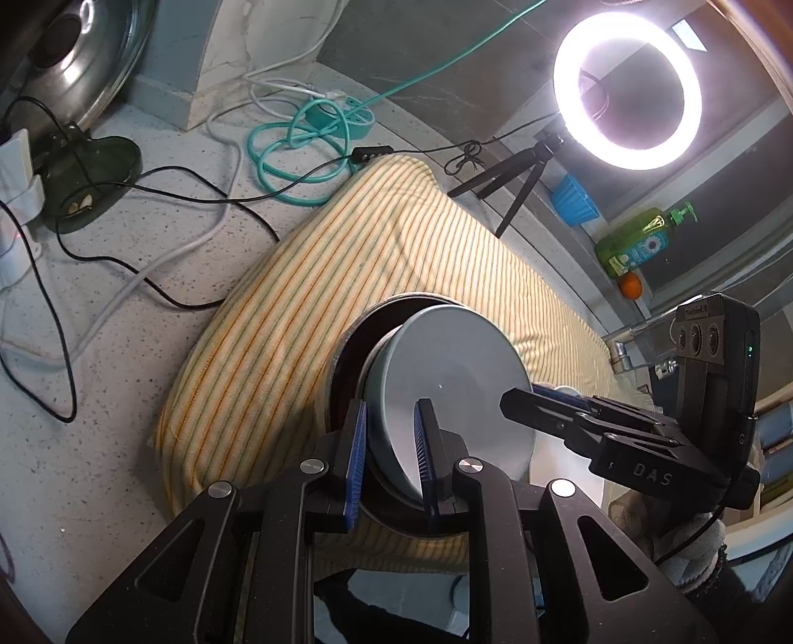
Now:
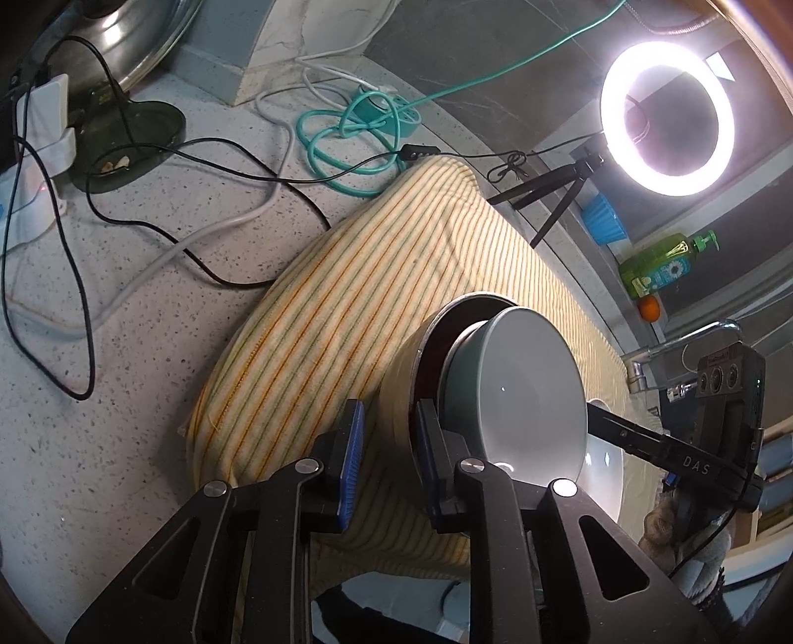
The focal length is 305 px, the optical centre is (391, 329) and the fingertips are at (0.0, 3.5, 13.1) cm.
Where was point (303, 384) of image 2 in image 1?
[251, 393]
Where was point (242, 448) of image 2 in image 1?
[201, 455]
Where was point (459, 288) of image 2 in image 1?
[409, 286]
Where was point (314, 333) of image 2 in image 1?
[260, 345]
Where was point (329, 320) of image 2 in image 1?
[273, 332]
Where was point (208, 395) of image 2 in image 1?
[169, 409]
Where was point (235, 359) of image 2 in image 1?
[189, 375]
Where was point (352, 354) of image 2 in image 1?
[297, 362]
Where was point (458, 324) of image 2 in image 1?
[380, 328]
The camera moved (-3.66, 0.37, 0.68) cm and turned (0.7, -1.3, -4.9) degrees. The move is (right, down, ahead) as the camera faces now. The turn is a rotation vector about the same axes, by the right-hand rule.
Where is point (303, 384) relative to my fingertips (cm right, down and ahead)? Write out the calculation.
Same point in image 1: (251, 393)
Lens distortion: too large to triangulate
Estimated depth ≈ 17.2 cm
Right of the camera ≈ -5.2 cm
Down from the camera ≈ 3.2 cm
From the fingertips = (right, down, depth) − fingertips = (-5.2, 3.2, 17.2) − (0.0, 3.5, 13.1) = (-5.2, -0.3, 4.1) cm
Would the fingertips close on that exact spot? no
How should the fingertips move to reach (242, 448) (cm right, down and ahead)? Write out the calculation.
Same point in image 1: (201, 455)
Lens distortion: too large to triangulate
Estimated depth ≈ 14.0 cm
Right of the camera ≈ -8.0 cm
Down from the camera ≈ 6.4 cm
From the fingertips = (right, down, depth) − fingertips = (-8.0, 6.4, 14.0) − (0.0, 3.5, 13.1) = (-8.0, 2.9, 0.9) cm
Would the fingertips close on that exact spot? no
